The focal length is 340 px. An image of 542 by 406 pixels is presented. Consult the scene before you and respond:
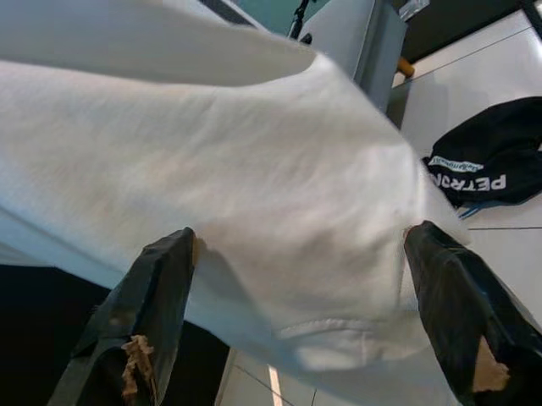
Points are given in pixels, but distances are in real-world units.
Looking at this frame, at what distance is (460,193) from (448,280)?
2.649ft

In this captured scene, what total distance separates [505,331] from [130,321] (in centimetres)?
7.1

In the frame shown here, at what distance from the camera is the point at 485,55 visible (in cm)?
88.1

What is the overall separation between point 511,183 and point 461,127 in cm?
19.8

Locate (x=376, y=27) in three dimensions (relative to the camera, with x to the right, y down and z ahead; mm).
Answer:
(275, -440, 888)

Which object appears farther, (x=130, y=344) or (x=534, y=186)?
(x=534, y=186)

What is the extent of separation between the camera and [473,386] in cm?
6.9

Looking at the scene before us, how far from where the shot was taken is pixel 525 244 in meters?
0.666

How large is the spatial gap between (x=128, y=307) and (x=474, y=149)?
0.885 m

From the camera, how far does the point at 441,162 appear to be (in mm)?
828

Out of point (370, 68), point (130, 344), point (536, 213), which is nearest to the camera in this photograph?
point (130, 344)

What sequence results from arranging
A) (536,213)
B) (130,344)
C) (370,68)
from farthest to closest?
(370,68)
(536,213)
(130,344)

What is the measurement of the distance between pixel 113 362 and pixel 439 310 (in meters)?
0.074

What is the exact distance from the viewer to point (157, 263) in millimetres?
80

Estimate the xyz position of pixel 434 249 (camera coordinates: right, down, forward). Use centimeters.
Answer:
(4.4, 1.5, 9.0)

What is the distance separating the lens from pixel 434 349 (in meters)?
0.085

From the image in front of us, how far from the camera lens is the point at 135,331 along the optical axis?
0.214 feet

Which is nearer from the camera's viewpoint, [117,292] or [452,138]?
[117,292]

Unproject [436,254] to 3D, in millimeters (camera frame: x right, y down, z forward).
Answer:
(43, 15, 89)

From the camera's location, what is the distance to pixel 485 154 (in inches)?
30.05

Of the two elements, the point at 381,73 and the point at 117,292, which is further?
the point at 381,73

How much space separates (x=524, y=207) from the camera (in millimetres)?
694

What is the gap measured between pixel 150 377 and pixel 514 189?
32.44 inches
